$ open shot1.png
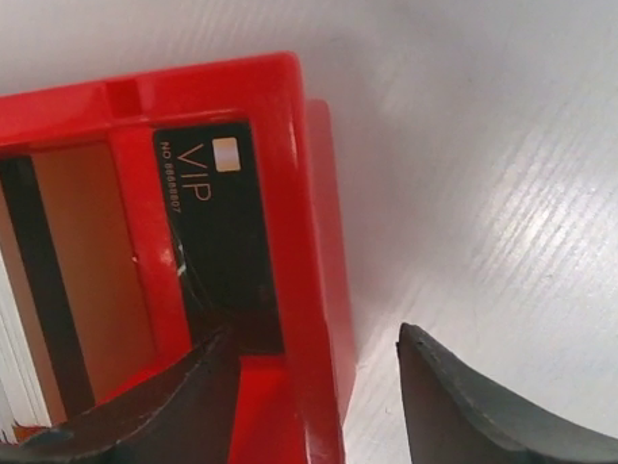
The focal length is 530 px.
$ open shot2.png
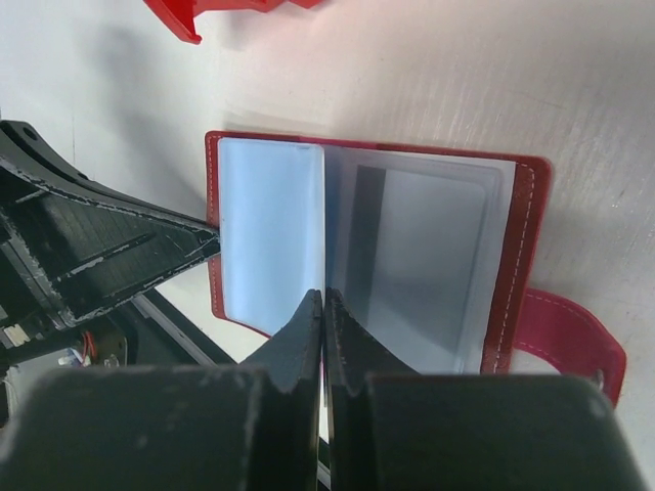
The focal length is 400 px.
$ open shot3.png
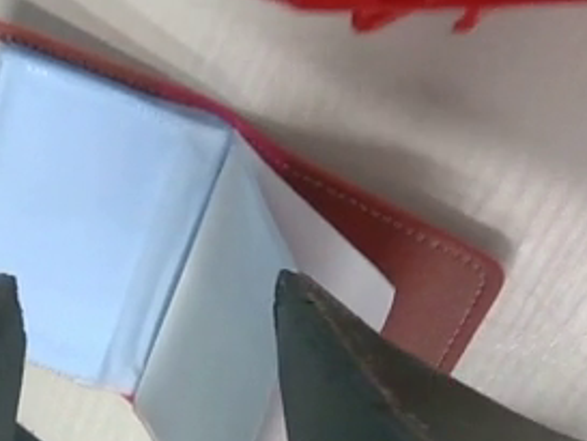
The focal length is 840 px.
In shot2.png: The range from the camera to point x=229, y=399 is 3.4 centimeters.
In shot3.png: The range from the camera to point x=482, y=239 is 21.2 centimeters.
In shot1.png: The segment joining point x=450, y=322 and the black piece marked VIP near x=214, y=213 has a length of 9.2 centimeters.
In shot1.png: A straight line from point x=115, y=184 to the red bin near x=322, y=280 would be 11.1 centimeters long.
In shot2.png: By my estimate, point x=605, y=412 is 3.4 centimeters from the camera.
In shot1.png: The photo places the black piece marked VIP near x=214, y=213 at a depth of 18.4 centimeters.
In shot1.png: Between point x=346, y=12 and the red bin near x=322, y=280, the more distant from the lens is point x=346, y=12.
